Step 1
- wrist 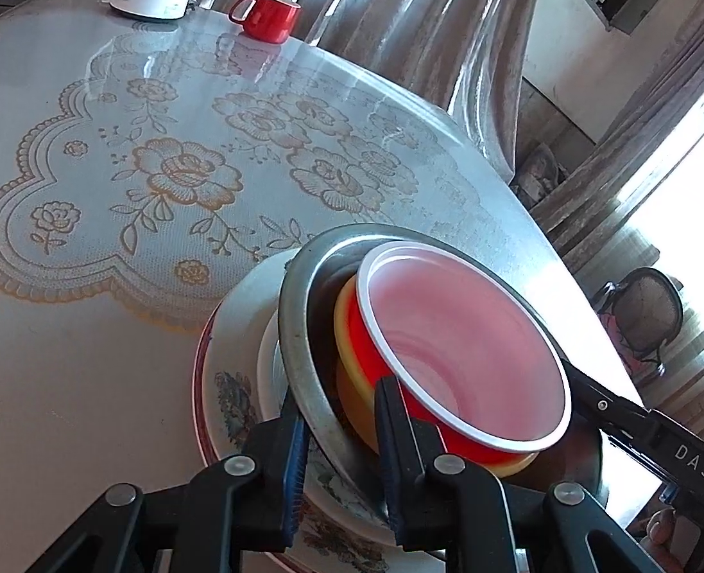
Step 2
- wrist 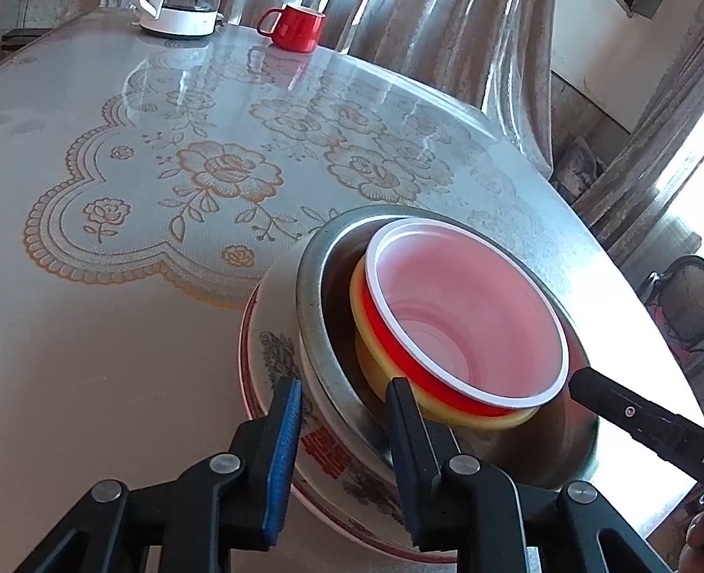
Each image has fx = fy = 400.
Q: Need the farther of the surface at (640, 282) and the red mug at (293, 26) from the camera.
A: surface at (640, 282)
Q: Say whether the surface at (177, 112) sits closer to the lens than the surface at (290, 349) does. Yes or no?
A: no
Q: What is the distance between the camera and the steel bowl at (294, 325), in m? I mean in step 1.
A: 0.122
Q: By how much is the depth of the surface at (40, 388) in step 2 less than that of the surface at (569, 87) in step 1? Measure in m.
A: 2.094
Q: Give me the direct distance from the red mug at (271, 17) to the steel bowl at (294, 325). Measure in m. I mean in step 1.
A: 0.681
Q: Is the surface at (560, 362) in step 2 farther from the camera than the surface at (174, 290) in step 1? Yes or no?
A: no
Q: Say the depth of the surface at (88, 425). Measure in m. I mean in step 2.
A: 0.137
